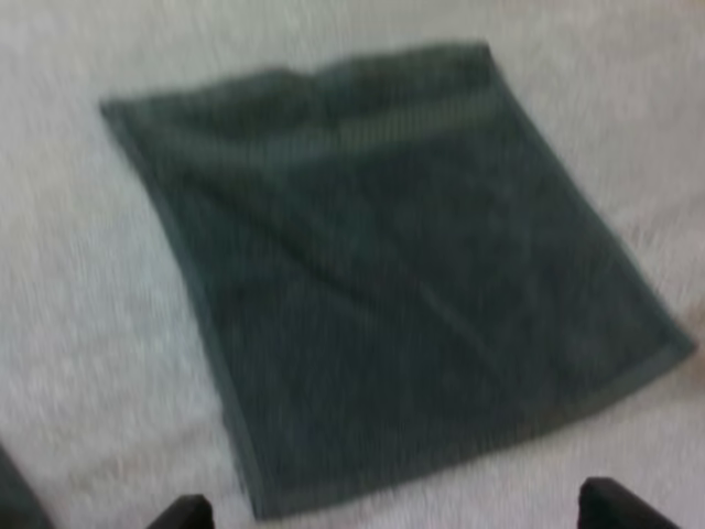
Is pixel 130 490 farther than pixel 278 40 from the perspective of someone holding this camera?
No

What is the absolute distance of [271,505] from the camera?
12.74 inches

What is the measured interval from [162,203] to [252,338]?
8.8 centimetres

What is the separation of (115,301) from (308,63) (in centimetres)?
18.4

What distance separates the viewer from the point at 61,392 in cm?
31.8

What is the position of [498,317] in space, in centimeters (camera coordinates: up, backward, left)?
(-2.3, -38.1, -7.5)

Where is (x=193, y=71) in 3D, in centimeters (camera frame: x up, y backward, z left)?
(11.9, -39.0, 10.0)

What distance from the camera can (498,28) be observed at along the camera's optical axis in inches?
17.94

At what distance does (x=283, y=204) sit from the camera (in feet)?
1.226

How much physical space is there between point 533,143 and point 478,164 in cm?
4.4

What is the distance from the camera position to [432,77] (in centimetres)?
42.7

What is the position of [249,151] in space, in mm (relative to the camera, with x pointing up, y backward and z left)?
(71, -381, 66)

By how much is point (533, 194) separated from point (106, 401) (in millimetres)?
267

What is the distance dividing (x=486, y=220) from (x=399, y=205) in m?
0.053

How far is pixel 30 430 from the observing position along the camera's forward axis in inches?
12.17

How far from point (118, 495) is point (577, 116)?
35.5 cm

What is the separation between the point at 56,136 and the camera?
358 mm

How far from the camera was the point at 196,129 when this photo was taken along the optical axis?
0.378 metres

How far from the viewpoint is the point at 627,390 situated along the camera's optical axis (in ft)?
1.279
